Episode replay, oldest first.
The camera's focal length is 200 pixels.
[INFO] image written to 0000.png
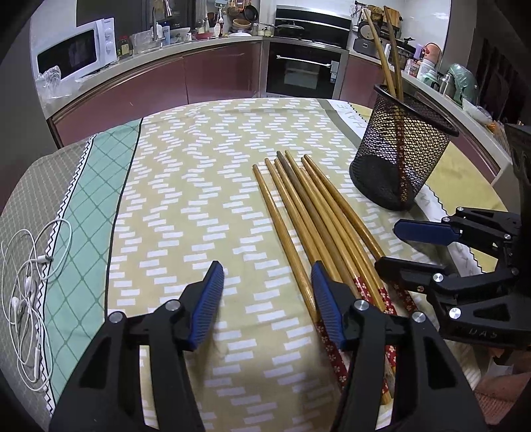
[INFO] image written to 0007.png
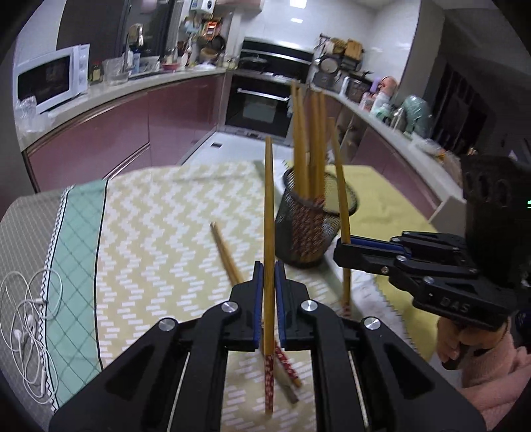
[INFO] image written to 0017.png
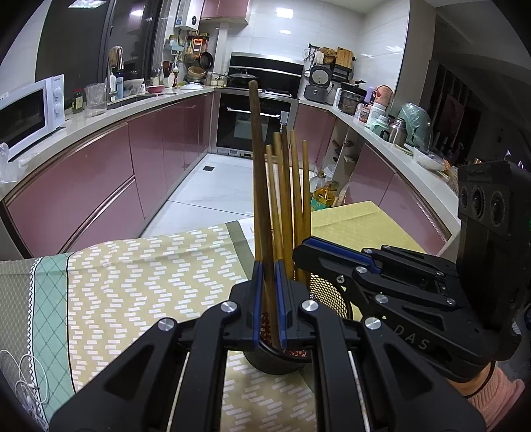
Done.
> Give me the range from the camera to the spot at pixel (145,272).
The camera is 234 mm from the spot at pixel (145,272).
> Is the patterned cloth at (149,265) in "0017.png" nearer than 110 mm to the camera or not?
No.
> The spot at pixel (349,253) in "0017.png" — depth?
I'd say 129 mm.
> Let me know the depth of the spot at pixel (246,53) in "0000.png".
Around 1403 mm.
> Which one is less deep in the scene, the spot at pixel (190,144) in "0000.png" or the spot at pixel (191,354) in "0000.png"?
Looks like the spot at pixel (191,354) in "0000.png".
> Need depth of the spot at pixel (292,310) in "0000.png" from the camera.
Around 114 mm.
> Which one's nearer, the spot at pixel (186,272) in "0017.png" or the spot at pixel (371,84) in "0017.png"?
The closer one is the spot at pixel (186,272) in "0017.png".
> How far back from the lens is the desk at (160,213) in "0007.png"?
Looks like 260 mm.
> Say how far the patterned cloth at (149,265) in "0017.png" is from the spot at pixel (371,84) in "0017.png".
Around 2179 mm, point to point.
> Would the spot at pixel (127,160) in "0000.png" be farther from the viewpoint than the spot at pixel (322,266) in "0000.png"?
Yes.
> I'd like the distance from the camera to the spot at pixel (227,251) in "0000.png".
Approximately 136 mm.
